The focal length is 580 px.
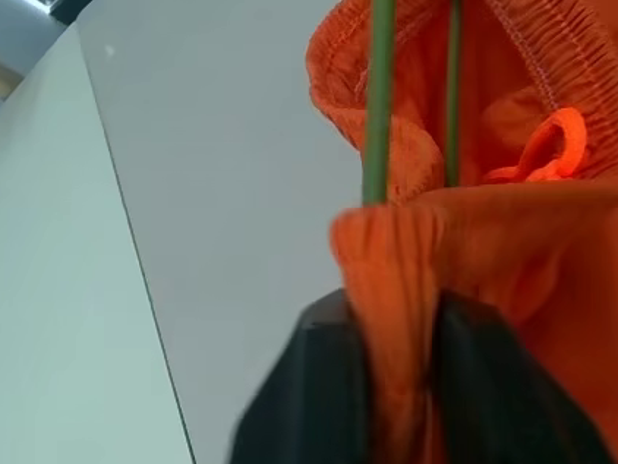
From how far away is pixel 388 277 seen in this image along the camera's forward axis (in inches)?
3.05

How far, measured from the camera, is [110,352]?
1.288 ft

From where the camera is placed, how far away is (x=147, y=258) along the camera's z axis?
41.0 cm

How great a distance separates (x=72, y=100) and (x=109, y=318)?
272mm

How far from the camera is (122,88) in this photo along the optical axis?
530 millimetres

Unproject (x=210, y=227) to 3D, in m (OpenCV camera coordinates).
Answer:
(-0.064, -0.003, 0.381)

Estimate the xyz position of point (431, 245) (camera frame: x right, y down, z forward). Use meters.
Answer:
(0.017, 0.002, 0.079)

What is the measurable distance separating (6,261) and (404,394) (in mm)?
541

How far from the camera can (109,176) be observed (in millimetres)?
483

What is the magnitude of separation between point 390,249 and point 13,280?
1.682 ft

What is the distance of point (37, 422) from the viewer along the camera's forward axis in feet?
1.351

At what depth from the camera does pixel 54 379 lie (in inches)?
16.49

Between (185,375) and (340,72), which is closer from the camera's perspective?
(340,72)

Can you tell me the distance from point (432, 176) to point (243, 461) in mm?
75

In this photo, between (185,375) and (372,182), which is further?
(185,375)

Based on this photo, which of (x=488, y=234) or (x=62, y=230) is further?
(x=62, y=230)

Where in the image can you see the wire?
[381,73]

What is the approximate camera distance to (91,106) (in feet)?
1.815
